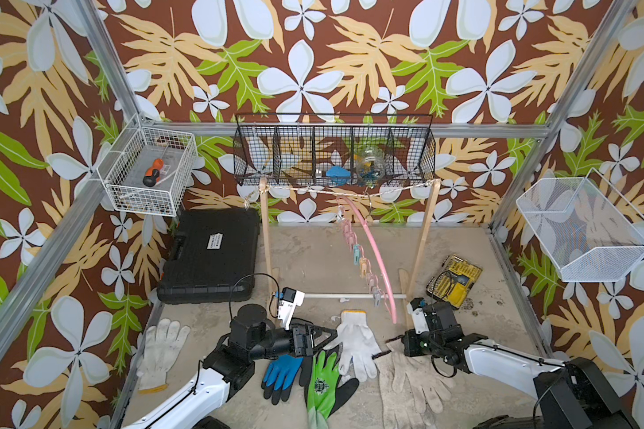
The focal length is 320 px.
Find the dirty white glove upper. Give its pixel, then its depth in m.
(423, 377), 0.863 m
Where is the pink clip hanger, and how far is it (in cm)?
(389, 302), 72.3 cm
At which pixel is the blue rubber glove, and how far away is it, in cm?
(277, 382), 83.5 cm
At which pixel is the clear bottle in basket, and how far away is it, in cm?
(373, 157), 93.5 cm
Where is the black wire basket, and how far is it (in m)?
(316, 150), 0.991 m
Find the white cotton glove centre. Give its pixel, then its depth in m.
(357, 345), 0.922 m
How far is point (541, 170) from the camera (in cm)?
102.5
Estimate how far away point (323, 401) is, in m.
0.823
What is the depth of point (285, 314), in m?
0.705
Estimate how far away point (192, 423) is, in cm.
51.7
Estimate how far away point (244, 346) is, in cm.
61.6
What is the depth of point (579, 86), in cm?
84.6
